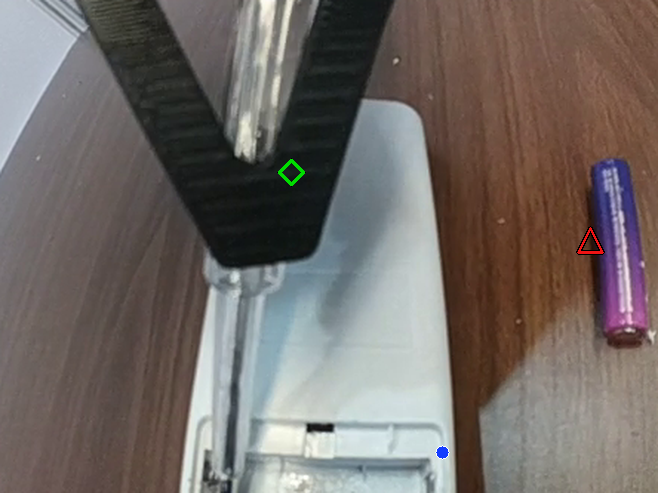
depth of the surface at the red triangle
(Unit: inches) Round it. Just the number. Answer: 4
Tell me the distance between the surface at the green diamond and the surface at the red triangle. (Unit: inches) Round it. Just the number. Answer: 3
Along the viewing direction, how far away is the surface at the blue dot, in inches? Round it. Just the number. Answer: 4
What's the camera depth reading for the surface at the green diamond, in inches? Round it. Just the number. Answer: 3
